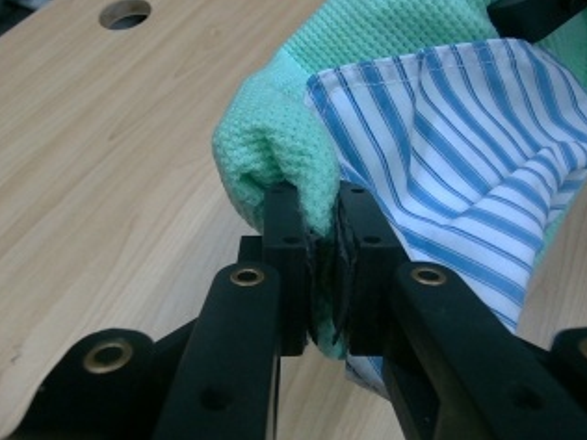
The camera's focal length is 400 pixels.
The green cloth located at (283, 138) is how far from the camera? I need it in centimeters.
=> 10.1cm
What depth does the camera see the striped cloth located at (467, 145) at? I need it in centimeters.
=> 12.8cm
depth check: point (110, 119) beyond point (483, 322)?
=> yep
Hey, which is nearer the camera, point (350, 117) or point (329, 236)?
=> point (329, 236)
From the camera, how far is point (290, 171)? I need it in centimeters.
=> 10.1cm
Give me the difference in range between point (571, 156) and point (262, 108), the first being farther. I need it in centimeters.
=> 2.7cm
